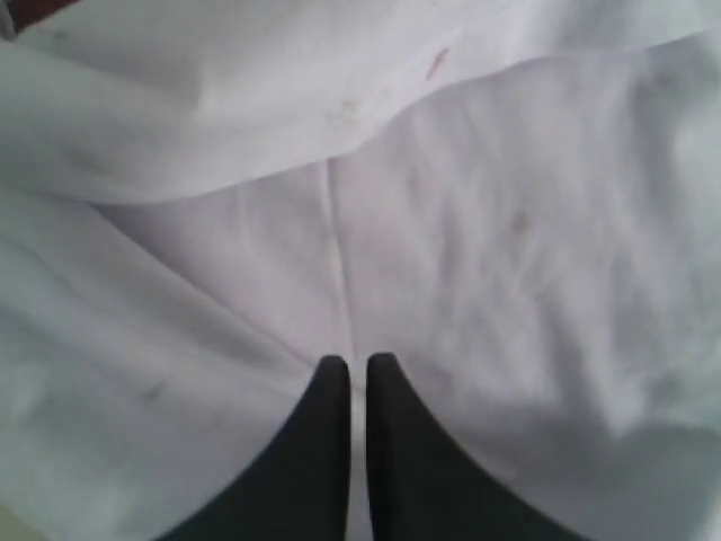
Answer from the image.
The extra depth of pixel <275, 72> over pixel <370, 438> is 66 millimeters.
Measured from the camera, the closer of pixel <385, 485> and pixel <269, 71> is pixel <385, 485>.
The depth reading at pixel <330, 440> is 82 millimeters.
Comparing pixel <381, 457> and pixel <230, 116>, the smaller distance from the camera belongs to pixel <381, 457>.
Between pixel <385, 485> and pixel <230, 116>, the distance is 125 millimeters.
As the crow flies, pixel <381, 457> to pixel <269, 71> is 119 millimeters.
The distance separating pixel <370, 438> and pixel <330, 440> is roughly 17 millimeters.
